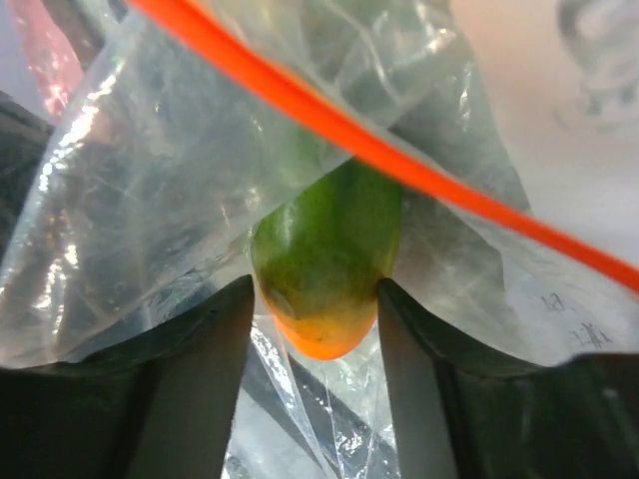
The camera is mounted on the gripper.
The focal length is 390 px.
the green-and-orange fake fruit at (324,259) depth ... 0.133 meters
the green-and-orange fake fruit at (324,259) / the spot at pixel (190,315) distance ... 0.048 meters
lens-to-spot at pixel (284,284) distance ... 0.138 meters
the spot at pixel (37,224) or the spot at pixel (496,354) nearer camera ... the spot at pixel (496,354)
sensor-to-spot at pixel (445,213) distance ... 0.147 meters
the spot at pixel (204,325) z distance from camera ... 0.097 meters
straight-line distance the spot at pixel (496,354) to the spot at pixel (445,213) ... 0.077 meters
the spot at pixel (129,461) observed depth ... 0.066 meters
